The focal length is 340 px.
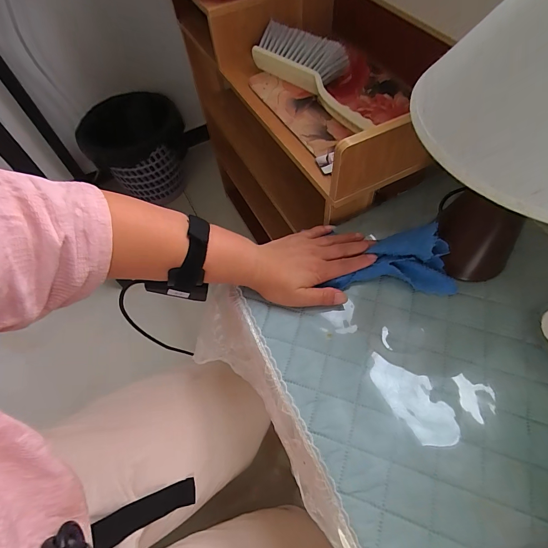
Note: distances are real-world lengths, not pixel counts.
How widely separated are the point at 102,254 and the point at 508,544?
0.40m

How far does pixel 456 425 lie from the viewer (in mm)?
317

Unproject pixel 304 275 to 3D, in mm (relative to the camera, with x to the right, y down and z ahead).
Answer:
(34, 2, 376)

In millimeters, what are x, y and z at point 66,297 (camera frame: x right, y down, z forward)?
(-174, 19, 283)

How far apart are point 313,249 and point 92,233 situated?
0.23 m

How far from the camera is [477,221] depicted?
0.37 meters

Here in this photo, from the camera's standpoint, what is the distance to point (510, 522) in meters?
0.28

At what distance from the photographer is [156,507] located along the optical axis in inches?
16.18

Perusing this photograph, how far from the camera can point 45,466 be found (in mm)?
249

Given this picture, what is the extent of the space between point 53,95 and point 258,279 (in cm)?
98.3

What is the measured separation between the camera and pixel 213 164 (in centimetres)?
139.6

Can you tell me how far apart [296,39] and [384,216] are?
0.32 m

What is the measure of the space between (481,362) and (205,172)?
1293 millimetres

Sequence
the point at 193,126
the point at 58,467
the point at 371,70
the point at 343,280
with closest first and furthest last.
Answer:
the point at 58,467 < the point at 343,280 < the point at 371,70 < the point at 193,126

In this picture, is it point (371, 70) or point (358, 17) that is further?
point (358, 17)

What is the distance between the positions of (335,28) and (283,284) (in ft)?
1.83

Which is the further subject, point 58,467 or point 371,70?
point 371,70

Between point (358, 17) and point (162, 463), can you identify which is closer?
point (162, 463)

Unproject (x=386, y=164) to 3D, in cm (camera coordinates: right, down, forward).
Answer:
(13.3, -12.9, 39.8)

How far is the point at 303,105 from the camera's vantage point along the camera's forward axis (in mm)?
519

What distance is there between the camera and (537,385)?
0.33m

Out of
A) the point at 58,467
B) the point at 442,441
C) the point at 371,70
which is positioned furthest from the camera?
the point at 371,70

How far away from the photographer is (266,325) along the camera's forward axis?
1.246 feet
